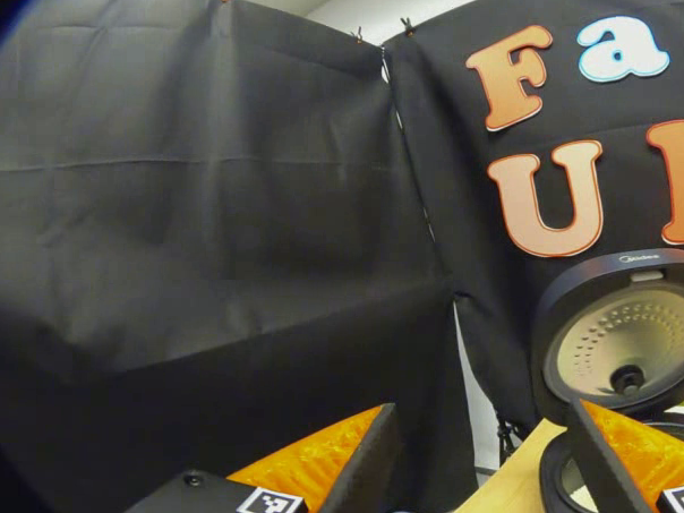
Q1. Is the camera more than 900mm away from pixel column 379, row 39?
A1. Yes

Q2. Which is farther from the spot the photo was taken from, pixel column 444, row 323 or pixel column 238, row 96?
A2. Pixel column 444, row 323

Q3. What's the as-the-crow-flies distance from pixel column 438, row 459 to pixel column 238, row 96?
A3. 1315mm

